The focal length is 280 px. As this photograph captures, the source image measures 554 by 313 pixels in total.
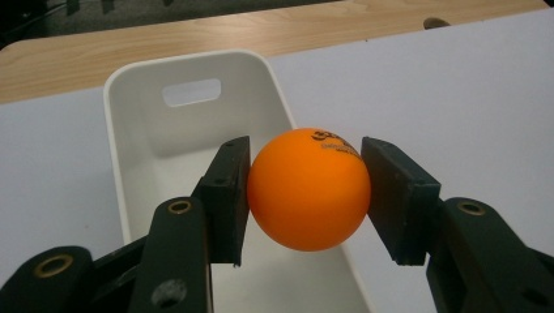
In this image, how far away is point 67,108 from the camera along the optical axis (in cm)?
25.9

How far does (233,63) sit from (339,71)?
0.567 feet

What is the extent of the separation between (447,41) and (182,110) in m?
0.361

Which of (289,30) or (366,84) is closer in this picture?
(366,84)

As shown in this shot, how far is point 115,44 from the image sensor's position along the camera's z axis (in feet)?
1.068

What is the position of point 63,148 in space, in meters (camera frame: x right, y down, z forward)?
(-0.184, -0.008, 0.242)

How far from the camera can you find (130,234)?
12.5cm

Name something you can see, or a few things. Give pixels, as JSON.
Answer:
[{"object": "orange ball", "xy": [309, 189]}]

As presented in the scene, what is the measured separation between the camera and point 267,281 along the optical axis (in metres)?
0.216

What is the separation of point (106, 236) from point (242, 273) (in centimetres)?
10.8

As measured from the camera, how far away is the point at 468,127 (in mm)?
311

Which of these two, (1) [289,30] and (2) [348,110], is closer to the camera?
(2) [348,110]

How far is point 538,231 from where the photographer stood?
0.263 meters

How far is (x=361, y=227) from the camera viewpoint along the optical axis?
0.244 m

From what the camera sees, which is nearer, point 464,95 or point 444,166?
point 444,166

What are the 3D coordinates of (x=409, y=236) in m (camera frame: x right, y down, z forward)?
(0.034, 0.021, 0.072)

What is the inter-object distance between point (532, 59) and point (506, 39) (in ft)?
0.138

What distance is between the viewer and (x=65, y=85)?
0.957 ft
